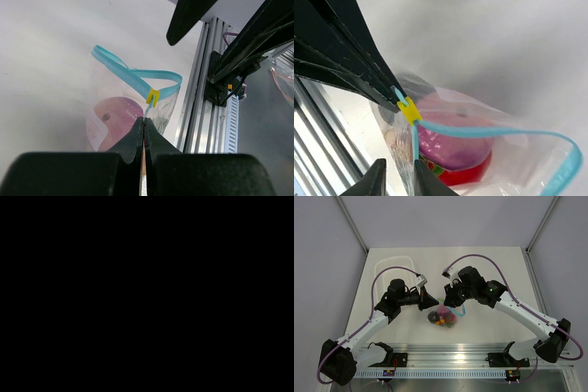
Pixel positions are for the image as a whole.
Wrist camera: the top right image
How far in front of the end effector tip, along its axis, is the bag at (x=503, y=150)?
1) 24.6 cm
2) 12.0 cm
2) 12.0 cm
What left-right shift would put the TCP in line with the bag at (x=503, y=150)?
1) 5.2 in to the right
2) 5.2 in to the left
1) 5.2 in to the right
